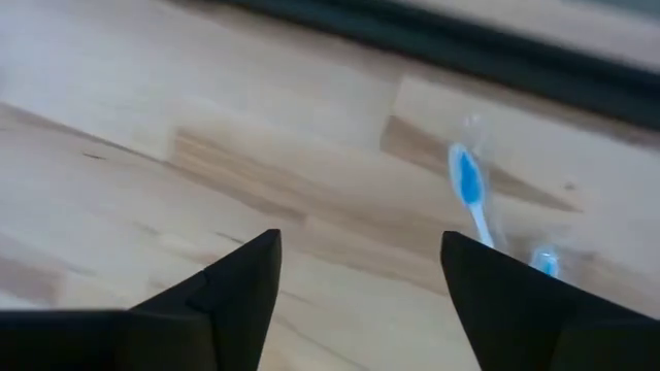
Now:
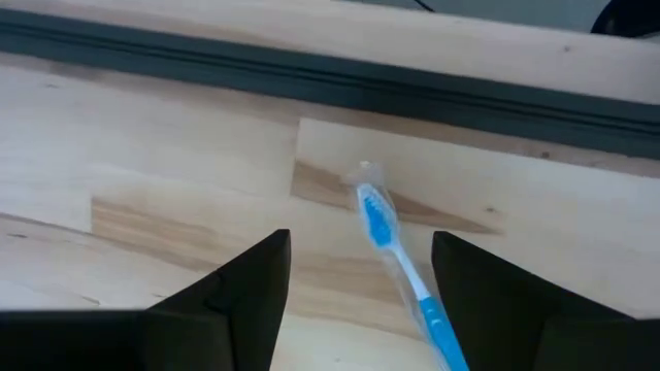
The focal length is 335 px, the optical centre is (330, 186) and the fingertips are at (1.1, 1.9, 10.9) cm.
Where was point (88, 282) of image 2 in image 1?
[154, 213]
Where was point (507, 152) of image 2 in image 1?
[597, 133]
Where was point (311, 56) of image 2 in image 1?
[429, 14]
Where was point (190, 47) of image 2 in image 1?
out of view
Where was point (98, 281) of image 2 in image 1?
[164, 213]
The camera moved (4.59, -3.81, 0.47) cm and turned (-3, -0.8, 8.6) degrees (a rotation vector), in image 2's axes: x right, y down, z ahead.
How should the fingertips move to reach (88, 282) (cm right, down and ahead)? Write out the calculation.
Match in image 1: (154, 213)
Lens distortion: small
Without the rotation = (154, 213) rotated by (3, 0.8, -8.6) degrees = (165, 221)
Parallax in x = 165 − 88 = 77 px
Pixels from centre = 165 − 330 = -165 px
Depth = (focal length × move right − pixels from centre × move ahead) / parallax = (335 × 4.59 − (-165) × 0.47) / 77 = (1537.65 − (-77.55)) / 77 = 1615.2 / 77 = 21.0 cm
Right of the camera ≈ -15.4 cm
Down from the camera ≈ 6.1 cm
From the fingertips = (right, down, depth) − fingertips = (-15.4, 6.1, 21.0) − (1.1, 1.9, 10.9) = (-16.5, 4.2, 10.1) cm
Is that point where the fingertips would close? no
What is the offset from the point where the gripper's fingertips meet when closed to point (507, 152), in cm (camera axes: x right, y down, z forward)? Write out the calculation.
Match in image 1: (597, 133)
Lens distortion: small
Without the rotation = (597, 133) rotated by (3, 0.8, -8.6) degrees = (596, 73)
Parallax in x = 596 − 507 = 89 px
Pixels from centre = 596 − 330 = 266 px
Depth = (focal length × move right − pixels from centre × move ahead) / parallax = (335 × 4.59 − 266 × 0.47) / 89 = (1537.65 − 125.02) / 89 = 1412.63 / 89 = 15.9 cm
Right of the camera ≈ 8.5 cm
Down from the camera ≈ -1.7 cm
From the fingertips = (right, down, depth) − fingertips = (8.5, -1.7, 15.9) − (1.1, 1.9, 10.9) = (7.4, -3.6, 5.0) cm
Is that point where the fingertips would close? no
